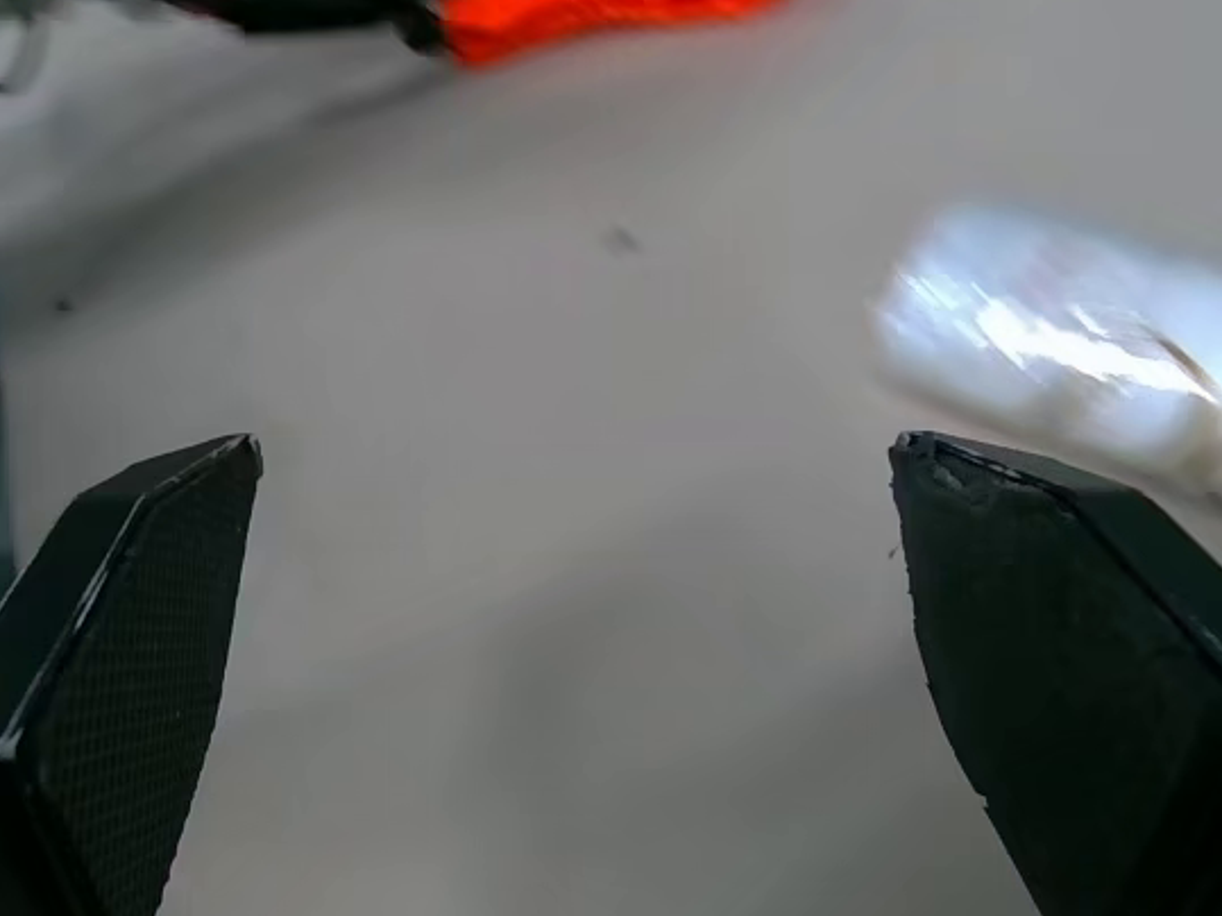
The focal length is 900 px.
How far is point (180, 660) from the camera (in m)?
0.076
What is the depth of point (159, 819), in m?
0.070
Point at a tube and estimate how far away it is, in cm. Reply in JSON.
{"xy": [1068, 348], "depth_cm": 15.9}
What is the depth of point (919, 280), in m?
0.175
